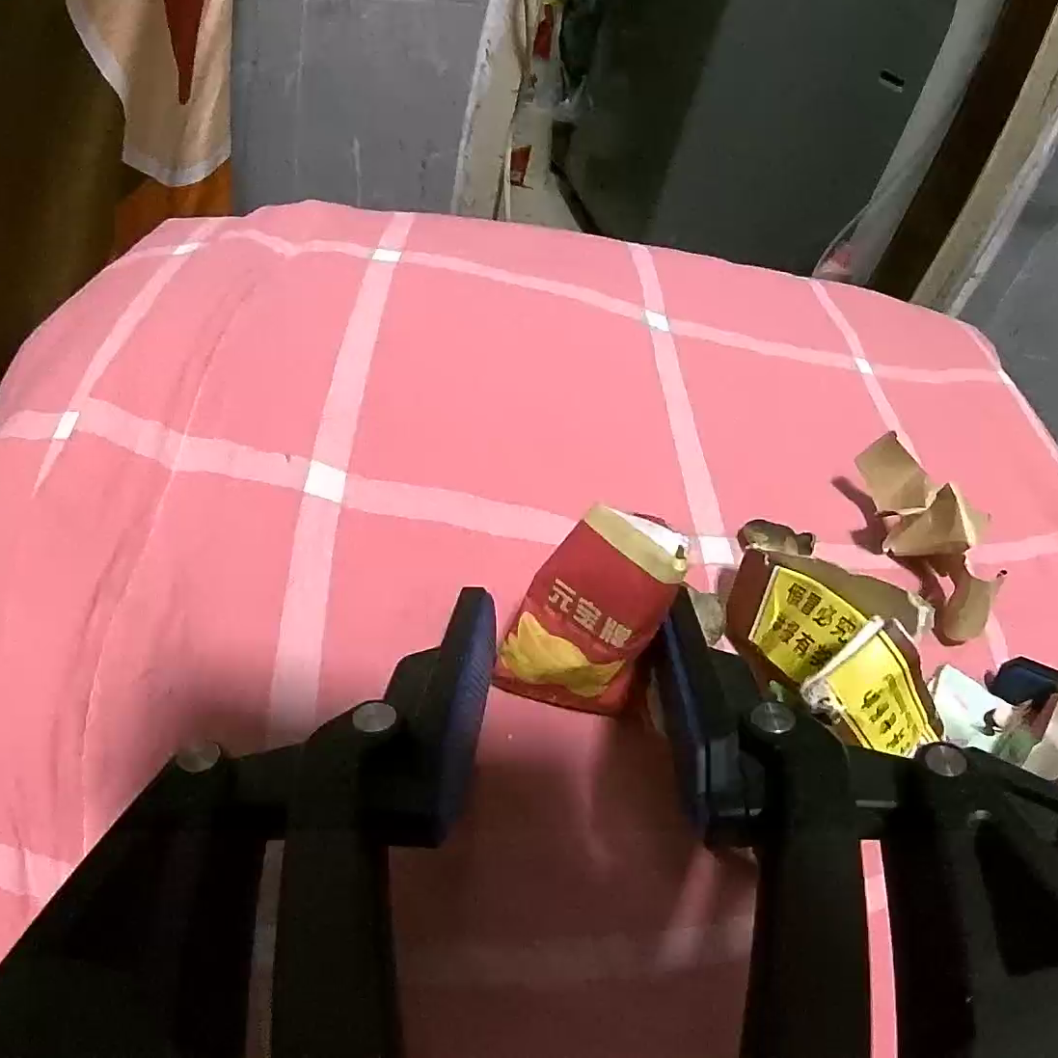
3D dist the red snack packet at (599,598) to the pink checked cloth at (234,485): 87 mm
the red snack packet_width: 25 mm
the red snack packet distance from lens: 106 mm
